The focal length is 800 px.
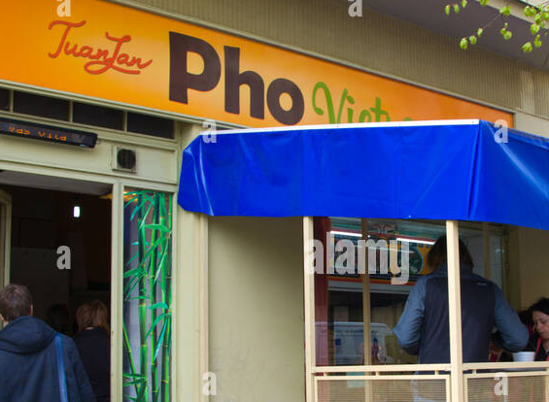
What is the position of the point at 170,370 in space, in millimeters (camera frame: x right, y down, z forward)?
(-778, 1279, 5989)

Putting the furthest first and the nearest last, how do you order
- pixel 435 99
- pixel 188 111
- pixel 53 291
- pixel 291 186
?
1. pixel 53 291
2. pixel 435 99
3. pixel 188 111
4. pixel 291 186

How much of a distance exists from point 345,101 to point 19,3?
9.36 feet

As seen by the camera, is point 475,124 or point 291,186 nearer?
point 475,124

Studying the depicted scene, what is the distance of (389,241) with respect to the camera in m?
7.22

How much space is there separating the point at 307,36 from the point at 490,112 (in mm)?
2552

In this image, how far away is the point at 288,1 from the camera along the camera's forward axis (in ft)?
23.4

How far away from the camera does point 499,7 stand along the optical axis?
24.6ft

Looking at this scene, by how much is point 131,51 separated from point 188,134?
0.72 metres

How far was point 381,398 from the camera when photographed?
4475mm

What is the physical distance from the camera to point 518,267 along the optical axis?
8665 millimetres

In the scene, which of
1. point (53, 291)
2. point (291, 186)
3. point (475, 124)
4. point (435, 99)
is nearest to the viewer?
point (475, 124)

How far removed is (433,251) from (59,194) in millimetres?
5534

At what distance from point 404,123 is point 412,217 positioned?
531 mm

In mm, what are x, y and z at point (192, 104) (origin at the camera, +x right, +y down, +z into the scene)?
(-606, -718, 6321)

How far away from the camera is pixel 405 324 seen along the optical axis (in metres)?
4.87

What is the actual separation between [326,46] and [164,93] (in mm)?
1807

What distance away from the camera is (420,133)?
4.42 meters

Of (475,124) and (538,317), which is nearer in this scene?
(475,124)

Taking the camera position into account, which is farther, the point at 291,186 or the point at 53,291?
the point at 53,291

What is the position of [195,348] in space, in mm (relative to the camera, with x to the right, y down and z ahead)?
(-588, 1112, 5995)

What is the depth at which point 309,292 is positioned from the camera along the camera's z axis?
5.00 meters

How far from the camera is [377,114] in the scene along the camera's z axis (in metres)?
7.51
